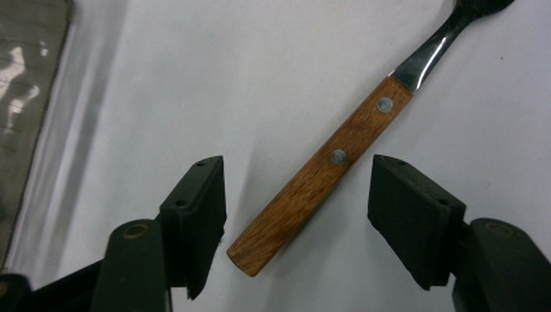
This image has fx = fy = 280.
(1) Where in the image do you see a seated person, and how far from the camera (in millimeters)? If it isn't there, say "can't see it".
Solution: can't see it
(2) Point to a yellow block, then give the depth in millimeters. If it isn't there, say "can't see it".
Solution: can't see it
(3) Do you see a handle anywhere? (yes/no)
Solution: yes
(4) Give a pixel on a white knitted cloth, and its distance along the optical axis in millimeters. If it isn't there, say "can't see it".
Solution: can't see it
